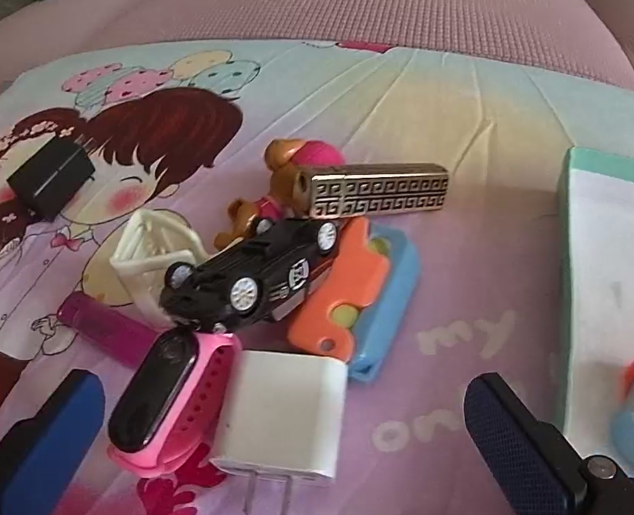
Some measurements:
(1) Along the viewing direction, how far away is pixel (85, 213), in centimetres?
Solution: roughly 24.7 centimetres
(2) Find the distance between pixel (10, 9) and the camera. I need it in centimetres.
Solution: roughly 91.9 centimetres
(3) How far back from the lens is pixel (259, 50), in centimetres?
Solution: roughly 35.9 centimetres
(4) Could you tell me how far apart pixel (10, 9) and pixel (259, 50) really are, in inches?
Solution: roughly 46.8 inches
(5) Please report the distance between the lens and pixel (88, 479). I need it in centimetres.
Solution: roughly 14.2 centimetres
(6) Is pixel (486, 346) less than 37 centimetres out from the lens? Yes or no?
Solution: yes
